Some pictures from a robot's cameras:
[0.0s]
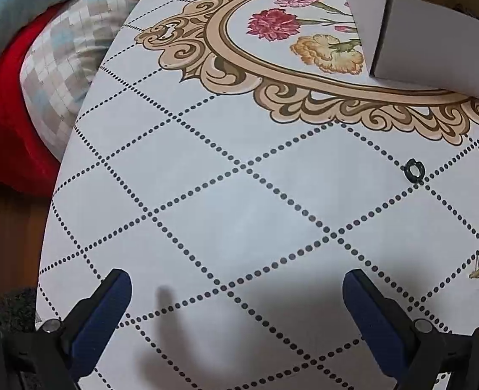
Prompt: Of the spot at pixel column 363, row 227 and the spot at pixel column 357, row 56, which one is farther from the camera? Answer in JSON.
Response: {"result": "spot at pixel column 357, row 56"}

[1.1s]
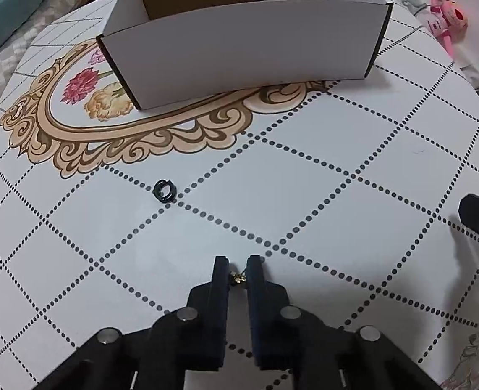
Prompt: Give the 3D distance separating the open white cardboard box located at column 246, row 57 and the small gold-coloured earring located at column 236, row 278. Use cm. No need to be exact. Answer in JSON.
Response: {"result_cm": 13}

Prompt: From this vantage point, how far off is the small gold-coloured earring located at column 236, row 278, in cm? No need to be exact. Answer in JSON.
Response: {"result_cm": 13}

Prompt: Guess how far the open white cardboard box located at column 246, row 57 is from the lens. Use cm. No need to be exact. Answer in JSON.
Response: {"result_cm": 14}

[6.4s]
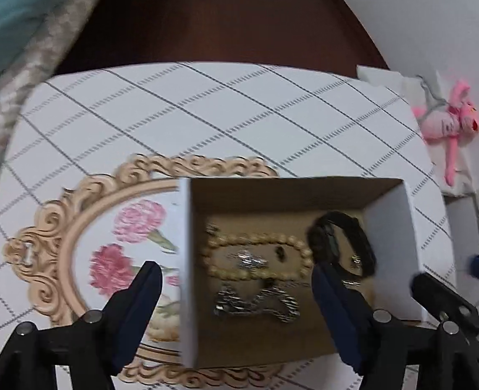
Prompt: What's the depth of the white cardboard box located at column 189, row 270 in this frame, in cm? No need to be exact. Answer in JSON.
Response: {"result_cm": 14}

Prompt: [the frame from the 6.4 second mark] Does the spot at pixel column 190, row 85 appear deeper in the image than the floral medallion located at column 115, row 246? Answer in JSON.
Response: {"result": true}

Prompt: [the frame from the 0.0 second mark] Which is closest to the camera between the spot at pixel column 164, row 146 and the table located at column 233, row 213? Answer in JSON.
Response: {"result": "table located at column 233, row 213"}

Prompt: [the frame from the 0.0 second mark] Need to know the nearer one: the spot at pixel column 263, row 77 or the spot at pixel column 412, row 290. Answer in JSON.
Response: {"result": "spot at pixel column 412, row 290"}

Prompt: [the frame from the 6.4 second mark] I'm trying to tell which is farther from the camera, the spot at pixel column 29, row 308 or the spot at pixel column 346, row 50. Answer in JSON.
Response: {"result": "spot at pixel column 346, row 50"}

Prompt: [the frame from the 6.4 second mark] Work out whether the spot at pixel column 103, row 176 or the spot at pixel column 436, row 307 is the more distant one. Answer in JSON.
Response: {"result": "spot at pixel column 103, row 176"}

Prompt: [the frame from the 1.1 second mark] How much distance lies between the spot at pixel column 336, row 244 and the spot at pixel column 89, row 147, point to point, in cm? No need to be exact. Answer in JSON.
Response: {"result_cm": 18}

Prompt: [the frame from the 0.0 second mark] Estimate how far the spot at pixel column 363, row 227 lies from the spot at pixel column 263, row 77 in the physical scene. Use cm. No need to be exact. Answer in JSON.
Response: {"result_cm": 11}

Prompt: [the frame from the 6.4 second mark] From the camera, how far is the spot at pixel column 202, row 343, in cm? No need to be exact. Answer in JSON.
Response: {"result_cm": 18}

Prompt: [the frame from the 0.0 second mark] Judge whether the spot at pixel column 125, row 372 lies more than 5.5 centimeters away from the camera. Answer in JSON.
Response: {"result": true}

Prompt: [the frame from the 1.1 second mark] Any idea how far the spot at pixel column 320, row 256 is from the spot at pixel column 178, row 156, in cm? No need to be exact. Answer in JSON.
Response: {"result_cm": 10}

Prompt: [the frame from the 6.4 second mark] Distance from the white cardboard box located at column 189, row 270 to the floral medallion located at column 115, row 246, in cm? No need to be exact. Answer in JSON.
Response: {"result_cm": 10}

